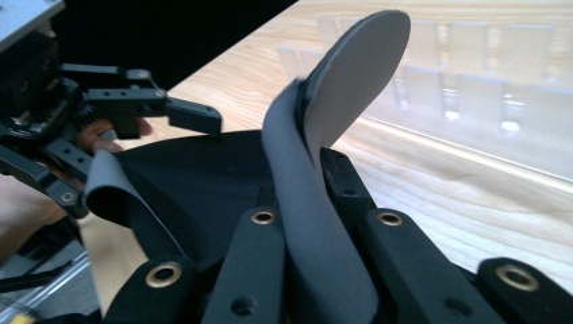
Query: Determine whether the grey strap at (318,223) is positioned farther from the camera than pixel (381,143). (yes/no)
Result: No.
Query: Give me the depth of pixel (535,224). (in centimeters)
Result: 17.8
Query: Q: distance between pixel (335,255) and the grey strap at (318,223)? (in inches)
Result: 0.3
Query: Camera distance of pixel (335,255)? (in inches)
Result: 2.6
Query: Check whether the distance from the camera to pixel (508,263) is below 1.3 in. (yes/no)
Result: No.
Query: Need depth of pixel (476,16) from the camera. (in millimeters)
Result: 363
